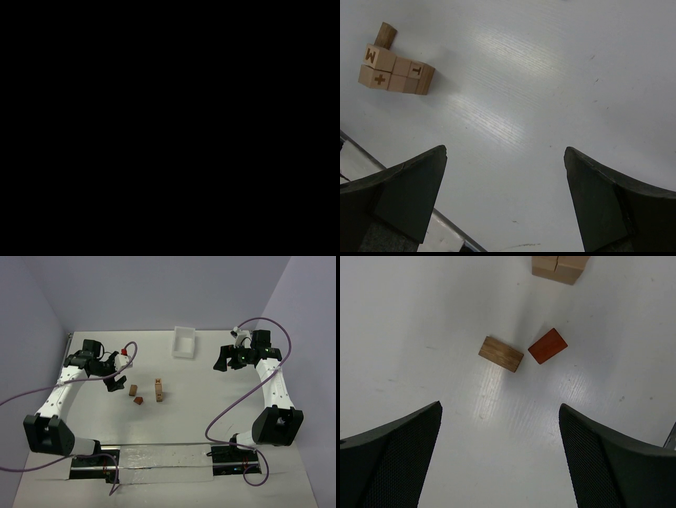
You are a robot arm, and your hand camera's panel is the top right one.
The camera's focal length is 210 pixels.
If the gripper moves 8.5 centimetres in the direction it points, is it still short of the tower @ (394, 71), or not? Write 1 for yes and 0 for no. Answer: 1
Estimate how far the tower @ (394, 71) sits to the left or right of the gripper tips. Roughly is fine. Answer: 19 centimetres left
